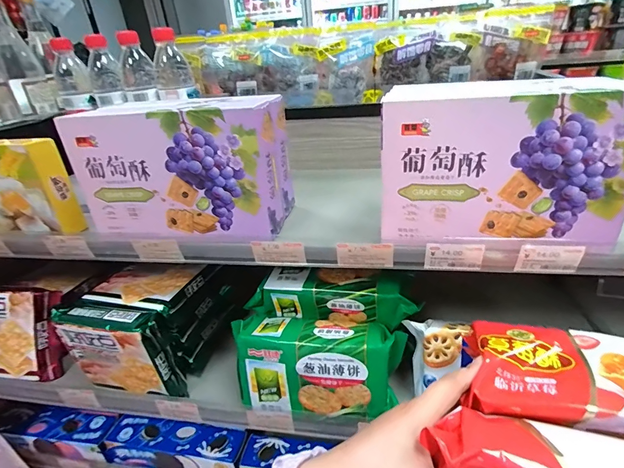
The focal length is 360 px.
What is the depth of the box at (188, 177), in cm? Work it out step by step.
Edges: (73, 173), (289, 163)
Real size: about 23.6 cm
Apparent size = sqrt((289 - 73)^2 + (173 - 163)^2) = 216 px
Distance = focal length * real size / apparent size = 360 * 23.6 / 216 = 39.3 cm
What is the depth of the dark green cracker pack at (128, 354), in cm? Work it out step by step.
Edges: (51, 311), (187, 396)
Real size: about 19.1 cm
Apparent size = sqrt((187 - 51)^2 + (396 - 311)^2) = 160 px
Distance = focal length * real size / apparent size = 360 * 19.1 / 160 = 43.0 cm
